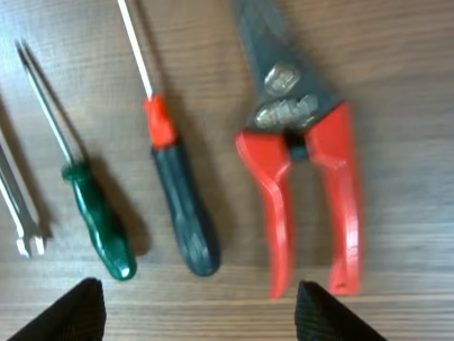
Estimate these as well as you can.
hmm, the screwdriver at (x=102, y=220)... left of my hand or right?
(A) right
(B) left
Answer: B
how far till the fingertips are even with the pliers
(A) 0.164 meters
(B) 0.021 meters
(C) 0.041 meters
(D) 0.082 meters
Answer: D
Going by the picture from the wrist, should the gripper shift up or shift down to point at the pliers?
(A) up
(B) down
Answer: A
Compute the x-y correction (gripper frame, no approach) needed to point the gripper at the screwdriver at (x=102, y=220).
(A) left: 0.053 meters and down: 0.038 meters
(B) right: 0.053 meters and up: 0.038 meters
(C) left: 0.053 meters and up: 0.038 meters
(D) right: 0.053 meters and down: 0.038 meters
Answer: A
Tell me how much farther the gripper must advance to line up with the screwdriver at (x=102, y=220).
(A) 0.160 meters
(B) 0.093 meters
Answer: B
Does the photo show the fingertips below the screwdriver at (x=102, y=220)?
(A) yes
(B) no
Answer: A
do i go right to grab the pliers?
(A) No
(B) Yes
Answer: B
